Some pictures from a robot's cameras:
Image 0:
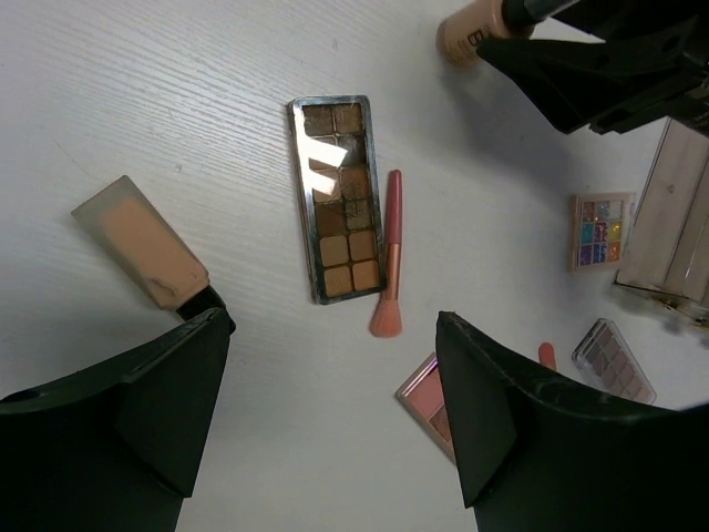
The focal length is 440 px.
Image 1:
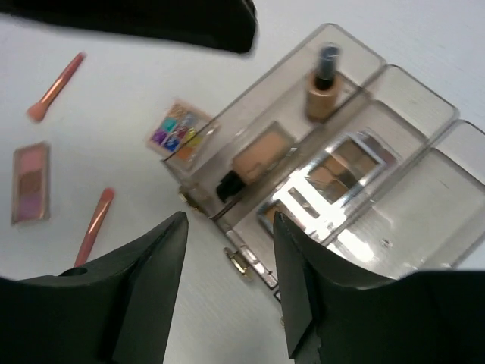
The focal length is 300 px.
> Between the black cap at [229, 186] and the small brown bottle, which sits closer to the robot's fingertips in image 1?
The black cap.
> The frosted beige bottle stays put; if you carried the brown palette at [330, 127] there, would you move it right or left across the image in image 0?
Right.
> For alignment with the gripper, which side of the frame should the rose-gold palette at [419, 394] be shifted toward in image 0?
Left.
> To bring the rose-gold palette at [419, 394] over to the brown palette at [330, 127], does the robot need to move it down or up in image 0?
Up.
